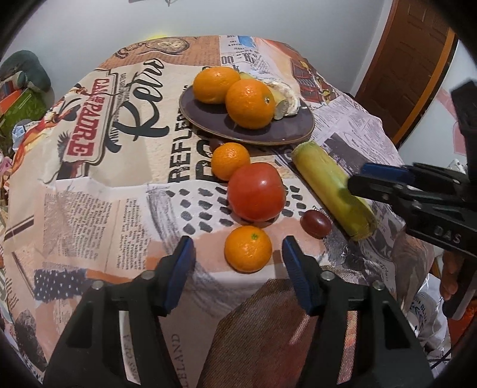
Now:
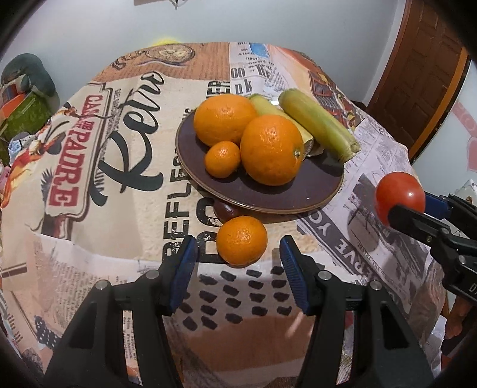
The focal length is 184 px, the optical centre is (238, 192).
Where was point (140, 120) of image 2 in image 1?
[147, 92]
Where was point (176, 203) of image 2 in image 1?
[180, 143]
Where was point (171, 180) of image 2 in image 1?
[176, 129]
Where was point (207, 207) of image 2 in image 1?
[204, 146]
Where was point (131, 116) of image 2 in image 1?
[139, 90]
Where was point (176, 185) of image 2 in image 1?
[180, 132]
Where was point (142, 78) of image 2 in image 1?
[144, 63]
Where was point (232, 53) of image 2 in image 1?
[222, 44]
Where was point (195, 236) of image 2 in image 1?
[196, 162]
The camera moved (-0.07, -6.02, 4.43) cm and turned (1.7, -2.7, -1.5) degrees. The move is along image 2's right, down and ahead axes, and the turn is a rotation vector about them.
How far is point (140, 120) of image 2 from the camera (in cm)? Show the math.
In image 1: (147, 92)
Lens distortion: too large to triangulate
Estimated depth ≈ 20.7 cm
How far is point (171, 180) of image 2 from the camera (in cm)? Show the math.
In image 1: (176, 129)
Lens distortion: too large to triangulate
Estimated depth ≈ 16.8 cm
